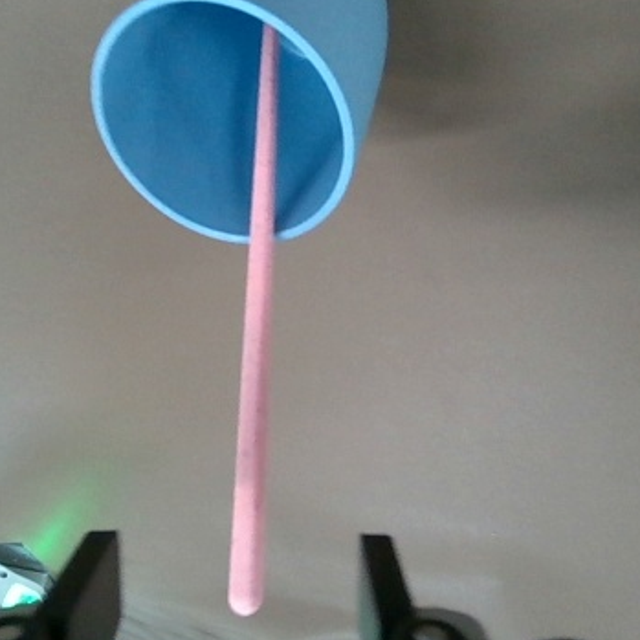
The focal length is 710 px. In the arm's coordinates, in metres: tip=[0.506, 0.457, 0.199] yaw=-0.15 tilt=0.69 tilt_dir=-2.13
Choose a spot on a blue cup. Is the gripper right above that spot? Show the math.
Blue cup: at (173, 72)
Going straight down, the gripper lands at: (279, 479)
Offset right in the picture ≈ -0.068 m
Offset up in the picture ≈ 0.059 m
Picture right, in the arm's axes = (cos(yaw), sin(yaw)) = (cos(-0.15), sin(-0.15)) = (0.989, -0.149)
Picture up, in the arm's axes = (-sin(yaw), cos(yaw)) = (0.149, 0.989)
Move = offset right × picture right + offset up × picture up = -0.068 × (0.989, -0.149) + 0.059 × (0.149, 0.989) = (-0.058, 0.068) m
New position = tip + move = (0.506, 0.457) + (-0.058, 0.068) = (0.448, 0.525) m
Length of the move = √((-0.058)² + 0.068²) = 0.089 m
Lined up (within 0.02 m)? 0.089 ≥ 0.02, so no
